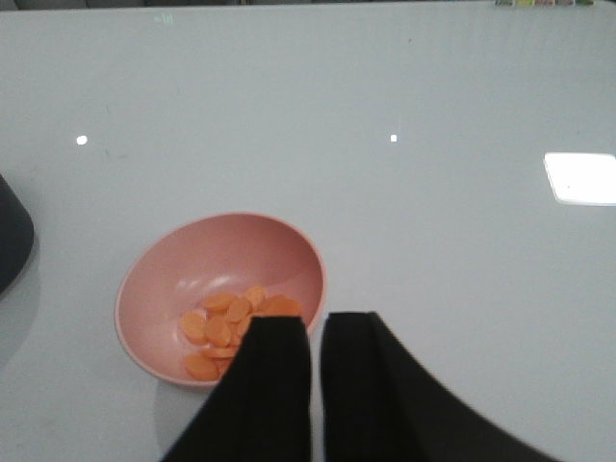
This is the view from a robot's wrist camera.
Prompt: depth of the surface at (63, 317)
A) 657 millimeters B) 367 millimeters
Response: B

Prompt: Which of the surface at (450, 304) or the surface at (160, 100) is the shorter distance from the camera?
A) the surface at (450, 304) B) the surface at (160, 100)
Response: A

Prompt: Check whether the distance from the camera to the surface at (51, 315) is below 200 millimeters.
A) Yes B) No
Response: B

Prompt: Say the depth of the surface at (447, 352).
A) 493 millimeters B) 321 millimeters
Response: B

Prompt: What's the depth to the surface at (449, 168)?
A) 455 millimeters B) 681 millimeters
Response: A

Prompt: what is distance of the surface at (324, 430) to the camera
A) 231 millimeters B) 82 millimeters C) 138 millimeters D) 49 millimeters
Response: B

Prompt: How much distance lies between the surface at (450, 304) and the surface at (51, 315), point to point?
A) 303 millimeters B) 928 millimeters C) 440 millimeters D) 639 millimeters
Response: A

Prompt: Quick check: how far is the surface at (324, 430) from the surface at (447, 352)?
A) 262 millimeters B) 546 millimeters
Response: A

